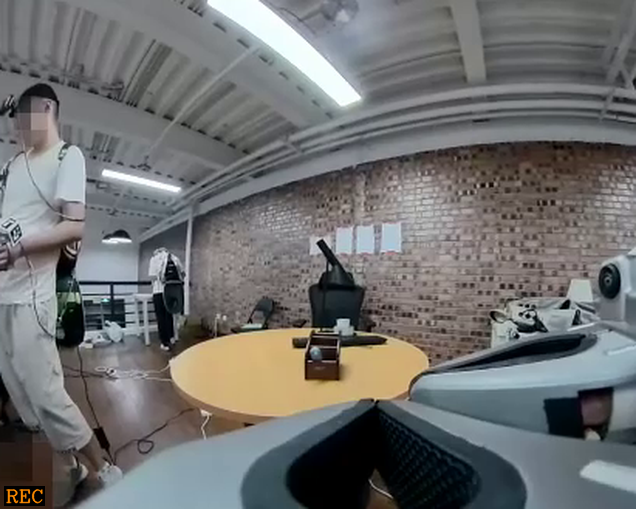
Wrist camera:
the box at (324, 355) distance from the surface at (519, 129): 254 centimetres
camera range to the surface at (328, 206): 281 centimetres
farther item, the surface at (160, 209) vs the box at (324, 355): The surface at (160, 209)
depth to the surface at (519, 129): 158 centimetres
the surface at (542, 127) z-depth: 144 centimetres
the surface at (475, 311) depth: 167 centimetres
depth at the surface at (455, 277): 183 centimetres
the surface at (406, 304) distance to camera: 209 centimetres
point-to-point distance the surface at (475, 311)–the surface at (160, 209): 622 centimetres
